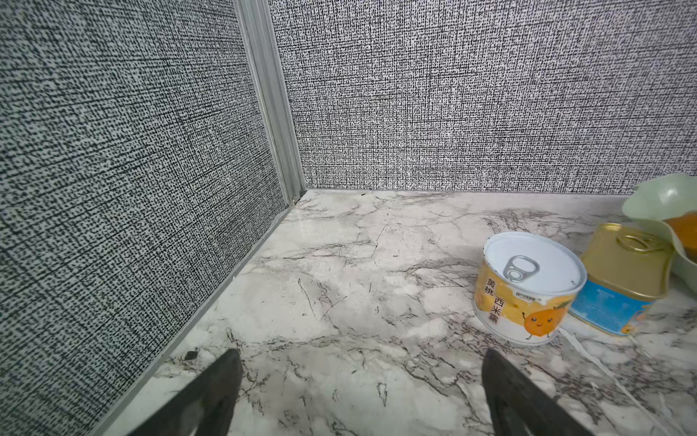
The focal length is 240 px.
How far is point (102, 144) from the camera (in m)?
0.25
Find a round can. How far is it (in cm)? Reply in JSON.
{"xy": [531, 280], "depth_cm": 19.3}
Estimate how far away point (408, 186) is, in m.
0.49
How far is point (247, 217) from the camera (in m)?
0.44
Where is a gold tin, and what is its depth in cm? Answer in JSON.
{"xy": [625, 258], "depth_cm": 21.1}
